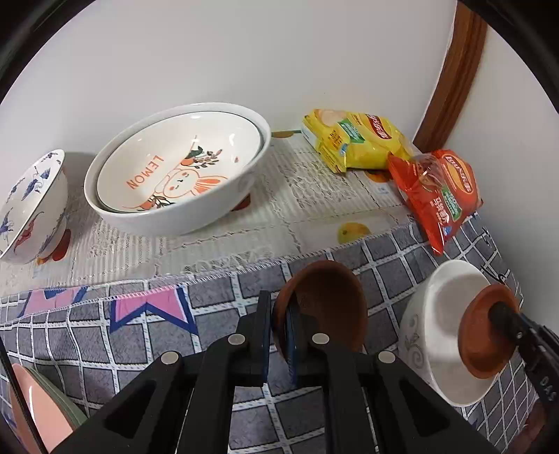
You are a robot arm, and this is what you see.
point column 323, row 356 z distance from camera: 7.0 centimeters.
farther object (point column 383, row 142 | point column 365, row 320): Point column 383, row 142.
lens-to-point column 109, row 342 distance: 12.5 centimeters.
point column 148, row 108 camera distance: 21.0 centimeters.
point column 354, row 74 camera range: 25.8 centimeters.
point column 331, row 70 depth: 24.6 centimeters.
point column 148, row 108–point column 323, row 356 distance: 32.4 centimeters.
